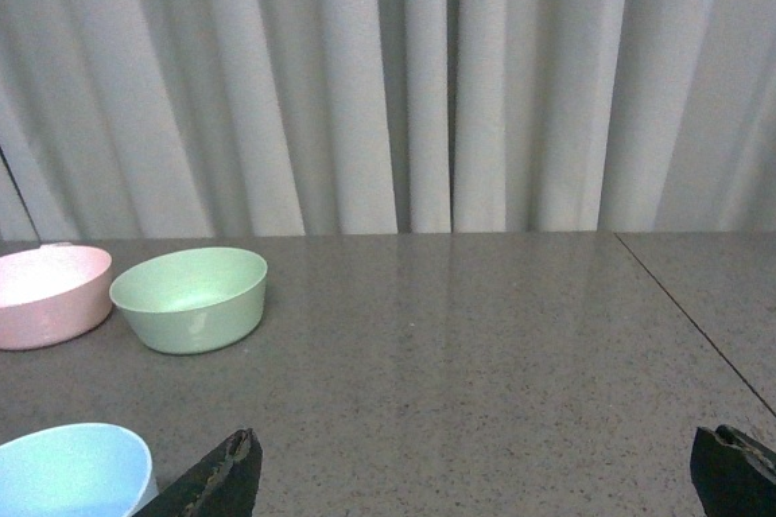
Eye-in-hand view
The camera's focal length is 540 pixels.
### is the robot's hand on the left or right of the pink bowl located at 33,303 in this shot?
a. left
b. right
b

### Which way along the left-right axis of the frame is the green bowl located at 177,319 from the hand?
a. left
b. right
a

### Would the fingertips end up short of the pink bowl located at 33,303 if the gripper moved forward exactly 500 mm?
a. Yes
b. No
b

